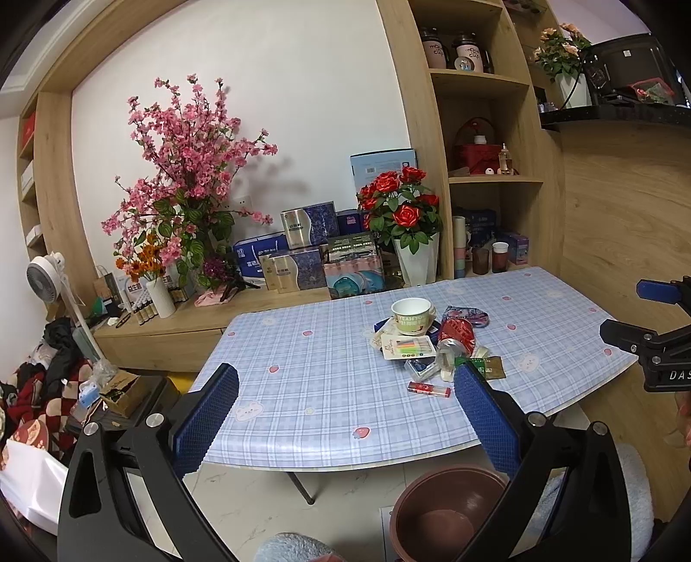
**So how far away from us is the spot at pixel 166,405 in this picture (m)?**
In camera coordinates, the spot at pixel 166,405 has a depth of 0.90 m.

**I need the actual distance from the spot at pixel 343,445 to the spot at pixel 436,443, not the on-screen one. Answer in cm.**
Taking depth into account, the spot at pixel 343,445 and the spot at pixel 436,443 are 16 cm apart.

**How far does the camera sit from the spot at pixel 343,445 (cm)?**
The camera sees the spot at pixel 343,445 at a depth of 40 cm.

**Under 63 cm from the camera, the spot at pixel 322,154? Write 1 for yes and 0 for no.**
0

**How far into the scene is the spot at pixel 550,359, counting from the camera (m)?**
The distance between the lens and the spot at pixel 550,359 is 0.45 m.

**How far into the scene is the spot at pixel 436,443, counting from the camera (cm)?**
The estimated depth of the spot at pixel 436,443 from the camera is 38 cm.

